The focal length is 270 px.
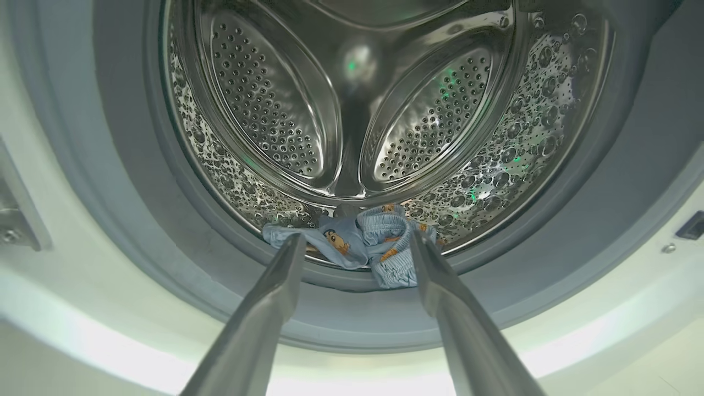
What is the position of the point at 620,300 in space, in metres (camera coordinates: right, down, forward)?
(0.203, 0.084, 0.195)

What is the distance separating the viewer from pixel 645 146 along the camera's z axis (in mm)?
153

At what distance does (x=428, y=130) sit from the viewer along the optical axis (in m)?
0.426

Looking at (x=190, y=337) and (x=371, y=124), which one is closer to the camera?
(x=190, y=337)

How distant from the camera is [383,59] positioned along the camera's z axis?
14.33 inches

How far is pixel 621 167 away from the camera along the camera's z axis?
0.548 ft

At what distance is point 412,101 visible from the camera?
15.79 inches

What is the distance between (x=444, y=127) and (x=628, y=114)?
10.51 inches

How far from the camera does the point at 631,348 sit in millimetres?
208

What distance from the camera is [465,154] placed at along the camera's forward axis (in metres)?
0.415

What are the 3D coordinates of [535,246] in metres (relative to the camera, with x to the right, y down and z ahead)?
(0.142, 0.044, 0.208)

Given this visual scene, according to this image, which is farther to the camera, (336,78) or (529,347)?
(336,78)

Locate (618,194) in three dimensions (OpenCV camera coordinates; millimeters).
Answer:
(171, 3, 167)

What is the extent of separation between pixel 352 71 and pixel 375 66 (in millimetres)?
33

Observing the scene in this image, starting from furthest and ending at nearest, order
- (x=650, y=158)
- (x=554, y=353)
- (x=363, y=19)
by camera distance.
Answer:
1. (x=363, y=19)
2. (x=554, y=353)
3. (x=650, y=158)

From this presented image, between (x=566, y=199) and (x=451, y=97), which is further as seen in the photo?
(x=451, y=97)

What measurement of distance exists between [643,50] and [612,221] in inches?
4.08

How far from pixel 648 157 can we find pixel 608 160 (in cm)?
2.5

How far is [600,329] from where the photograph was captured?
0.206 meters

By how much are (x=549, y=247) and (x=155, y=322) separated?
0.896 ft

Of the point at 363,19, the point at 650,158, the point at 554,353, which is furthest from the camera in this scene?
the point at 363,19

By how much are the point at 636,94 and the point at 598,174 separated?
54 millimetres

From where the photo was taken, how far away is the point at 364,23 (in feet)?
1.098
